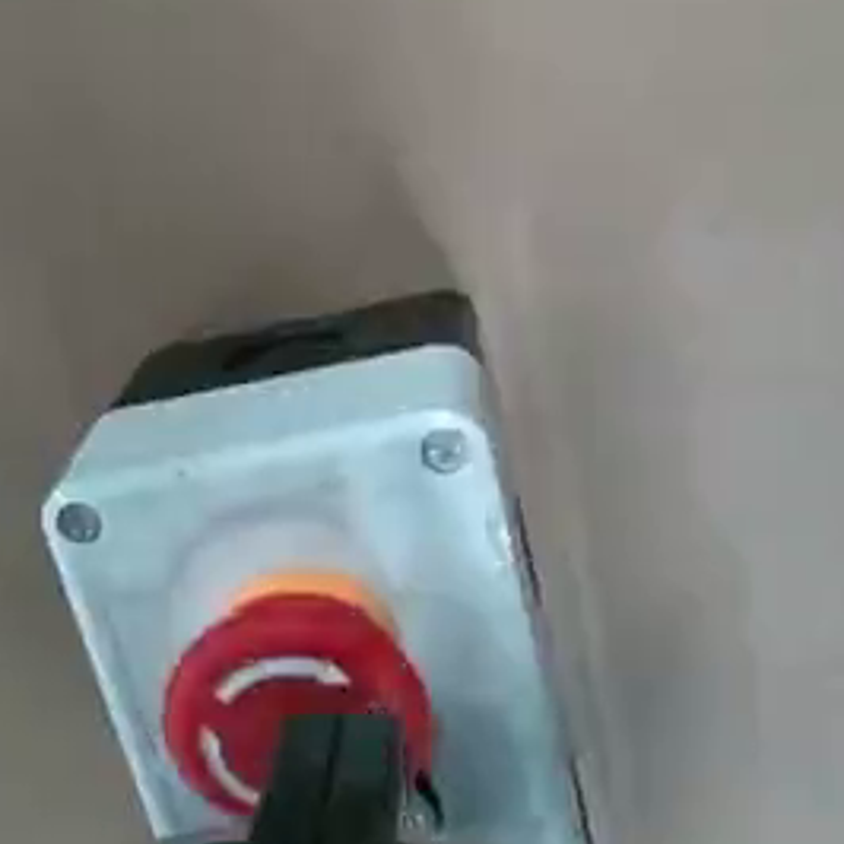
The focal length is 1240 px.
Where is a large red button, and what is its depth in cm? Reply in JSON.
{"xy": [293, 686], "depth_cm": 17.7}
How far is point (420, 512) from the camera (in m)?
0.191
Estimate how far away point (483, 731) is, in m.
0.202
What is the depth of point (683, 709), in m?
0.278
